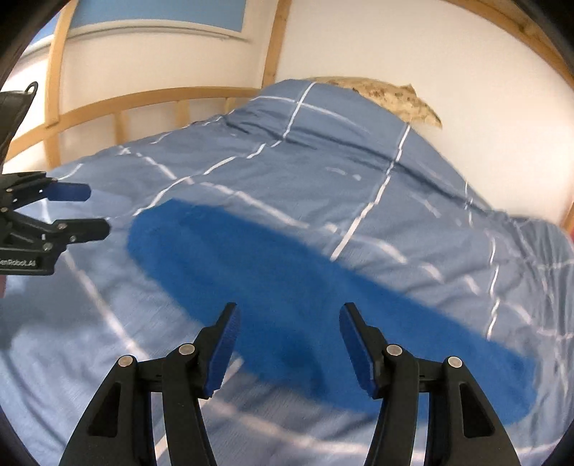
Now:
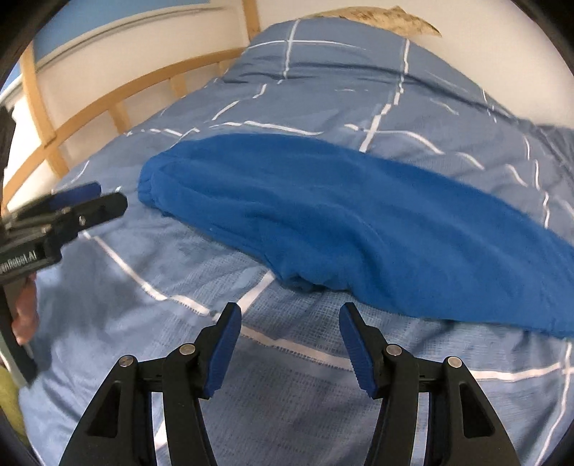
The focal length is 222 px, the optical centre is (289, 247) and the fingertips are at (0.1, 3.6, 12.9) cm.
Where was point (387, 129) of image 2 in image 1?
[363, 235]
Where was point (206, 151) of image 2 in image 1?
[195, 221]
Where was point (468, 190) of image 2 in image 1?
[414, 308]
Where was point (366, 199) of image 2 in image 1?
[326, 312]
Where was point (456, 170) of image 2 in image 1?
[413, 283]
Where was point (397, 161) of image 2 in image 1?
[361, 274]
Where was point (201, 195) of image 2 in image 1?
[185, 277]
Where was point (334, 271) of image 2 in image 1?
[291, 374]
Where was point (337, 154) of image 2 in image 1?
[311, 260]
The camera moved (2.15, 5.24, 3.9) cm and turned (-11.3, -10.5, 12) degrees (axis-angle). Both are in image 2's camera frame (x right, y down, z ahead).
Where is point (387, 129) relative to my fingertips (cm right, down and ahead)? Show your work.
Same point in image 1: (363, 235)
Lens distortion: too large to triangulate
Depth: about 24.0 cm
Right of the camera: about 12.9 cm
Down from the camera: about -15.4 cm
Offset = (right, down, depth) - fingertips = (12.9, -15.4, 24.0) - (0.1, 3.6, 12.9) = (12.8, -19.0, 11.1) cm
Between the fingers? no
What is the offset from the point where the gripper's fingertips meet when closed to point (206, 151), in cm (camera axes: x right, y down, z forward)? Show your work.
Same point in image 1: (195, 221)
Lens distortion: too large to triangulate
Depth: about 24.2 cm
Right of the camera: about -10.2 cm
Down from the camera: about -11.8 cm
Offset = (right, down, depth) - fingertips = (-10.2, -11.8, 24.2) - (0.1, 3.6, 12.9) = (-10.3, -15.4, 11.3) cm
Between the fingers? no
